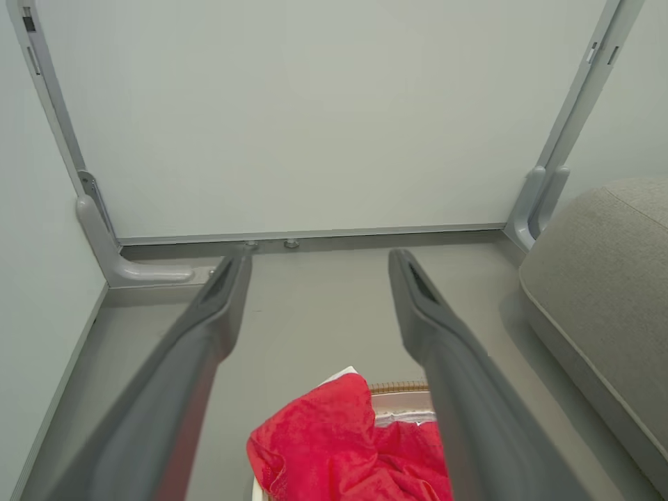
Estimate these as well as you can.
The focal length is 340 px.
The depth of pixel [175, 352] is 0.07 m.
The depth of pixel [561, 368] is 0.66 m.
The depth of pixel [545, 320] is 0.61 m.
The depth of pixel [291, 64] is 0.56 m.
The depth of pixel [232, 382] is 0.57 m.
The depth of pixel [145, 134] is 0.57 m.
